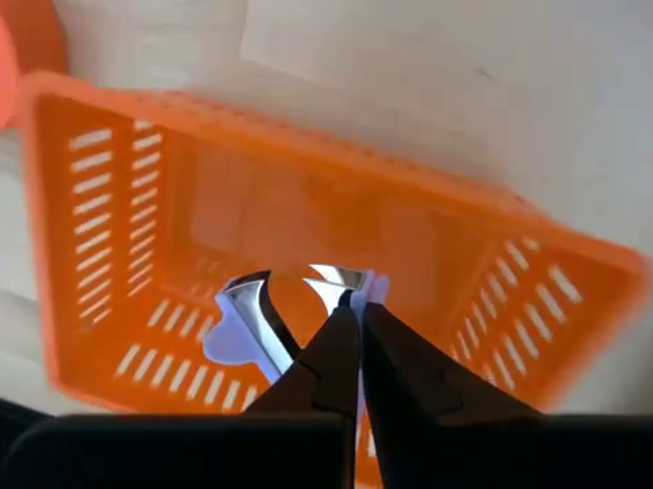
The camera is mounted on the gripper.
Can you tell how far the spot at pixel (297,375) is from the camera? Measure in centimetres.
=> Roughly 6.8 cm.
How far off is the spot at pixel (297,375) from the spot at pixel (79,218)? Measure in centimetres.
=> ~10.2 cm
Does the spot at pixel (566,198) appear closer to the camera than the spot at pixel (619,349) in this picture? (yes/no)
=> Yes
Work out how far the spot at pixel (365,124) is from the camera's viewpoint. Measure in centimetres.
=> 15.5 cm from the camera.
